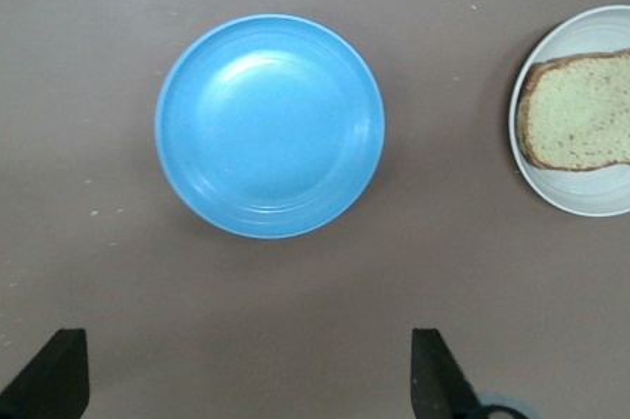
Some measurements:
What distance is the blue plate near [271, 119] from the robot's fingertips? Roughly 34.1 cm
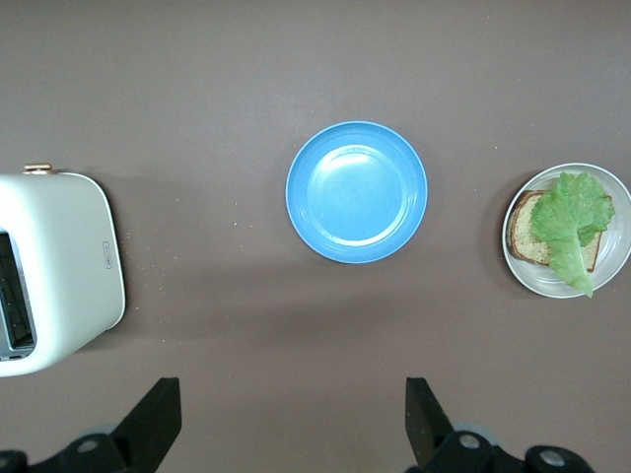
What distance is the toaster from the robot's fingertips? Roughly 38.1 cm
